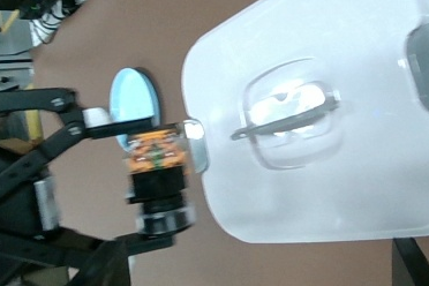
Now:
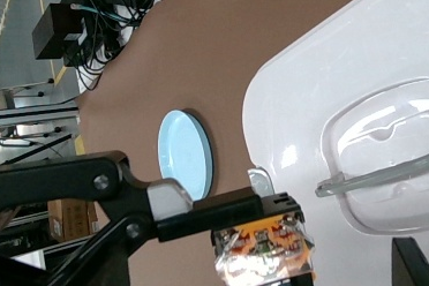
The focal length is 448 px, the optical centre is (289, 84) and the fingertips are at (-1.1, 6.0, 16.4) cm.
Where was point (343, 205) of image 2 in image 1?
[253, 148]
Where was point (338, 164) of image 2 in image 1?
[251, 117]
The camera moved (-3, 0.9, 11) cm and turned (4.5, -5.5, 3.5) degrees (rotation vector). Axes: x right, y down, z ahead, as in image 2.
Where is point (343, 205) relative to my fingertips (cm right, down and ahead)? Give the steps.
Match in image 1: (253, 148)
Lens distortion: small
Without the rotation = (253, 148) rotated by (-4.5, 5.5, -3.5) degrees = (301, 185)
Shift in x = 301 − 343 = -42 px
Pixels from centre = 301 − 289 = 12 px
Depth = (focal length × move right − pixels from centre × move ahead) ÷ shift = (448 × (-3) − 12 × 11) ÷ (-42) = (-1344 − 132) ÷ (-42) = -1476 ÷ (-42) = 35.1 cm
Right of the camera = (x − centre x) × depth ÷ focal length = (343 − 289) × 35.1 ÷ 448 = 4.2 cm
Down from the camera = (y − centre y) × depth ÷ focal length = (205 − 84) × 35.1 ÷ 448 = 9.5 cm
From the fingertips = (right, down, depth) − fingertips = (4.2, 9.5, 35.1) − (-1.1, 6.0, 16.4) = (5.3, 3.5, 18.7) cm
Between the fingers? no
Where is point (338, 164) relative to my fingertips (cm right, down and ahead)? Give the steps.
Match in image 1: (251, 117)
Lens distortion: small
Without the rotation = (251, 117) rotated by (-4.5, 5.5, -3.5) degrees = (297, 153)
Shift in x = 297 − 338 = -41 px
Pixels from centre = 297 − 289 = 8 px
Depth = (focal length × move right − pixels from centre × move ahead) ÷ shift = (448 × (-3) − 8 × 11) ÷ (-41) = (-1344 − 88) ÷ (-41) = -1432 ÷ (-41) = 34.9 cm
Right of the camera = (x − centre x) × depth ÷ focal length = (338 − 289) × 34.9 ÷ 448 = 3.8 cm
Down from the camera = (y − centre y) × depth ÷ focal length = (164 − 84) × 34.9 ÷ 448 = 6.2 cm
From the fingertips = (right, down, depth) − fingertips = (3.8, 6.2, 34.9) − (-1.1, 6.0, 16.4) = (4.9, 0.2, 18.5) cm
Between the fingers? no
